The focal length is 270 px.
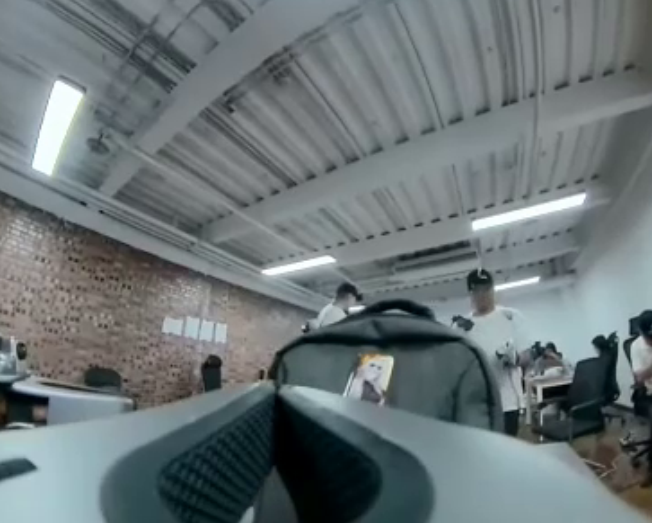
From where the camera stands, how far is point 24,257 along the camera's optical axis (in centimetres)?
176.9

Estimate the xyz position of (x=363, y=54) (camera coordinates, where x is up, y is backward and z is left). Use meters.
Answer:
(1.399, -1.591, -0.311)

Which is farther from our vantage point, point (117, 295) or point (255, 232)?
point (255, 232)

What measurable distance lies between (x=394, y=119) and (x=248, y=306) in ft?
12.755

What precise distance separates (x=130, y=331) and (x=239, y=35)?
338.3 cm

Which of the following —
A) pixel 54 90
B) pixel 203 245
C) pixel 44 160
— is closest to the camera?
pixel 54 90

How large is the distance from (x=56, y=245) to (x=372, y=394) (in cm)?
355.2

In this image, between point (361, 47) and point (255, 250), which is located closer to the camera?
point (361, 47)

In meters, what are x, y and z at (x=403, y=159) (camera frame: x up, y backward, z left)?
(0.905, -2.349, -0.713)

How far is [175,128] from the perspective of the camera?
1.655 meters

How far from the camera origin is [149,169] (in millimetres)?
2477

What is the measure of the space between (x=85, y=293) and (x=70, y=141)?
1.746 metres

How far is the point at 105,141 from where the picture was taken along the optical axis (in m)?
1.506

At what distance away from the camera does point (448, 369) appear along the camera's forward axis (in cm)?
27.0

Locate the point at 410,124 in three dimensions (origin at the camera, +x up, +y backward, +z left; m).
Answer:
(1.163, -2.197, -0.764)

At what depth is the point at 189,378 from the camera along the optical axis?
3450 millimetres

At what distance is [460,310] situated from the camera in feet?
16.225

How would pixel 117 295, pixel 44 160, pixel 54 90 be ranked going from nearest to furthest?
pixel 54 90
pixel 44 160
pixel 117 295

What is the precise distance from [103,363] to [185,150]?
2.661m

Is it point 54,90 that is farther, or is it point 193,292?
point 193,292

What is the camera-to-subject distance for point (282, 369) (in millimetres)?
349

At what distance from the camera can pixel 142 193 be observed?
2.845 metres

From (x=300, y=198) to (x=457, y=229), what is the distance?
223.5 centimetres
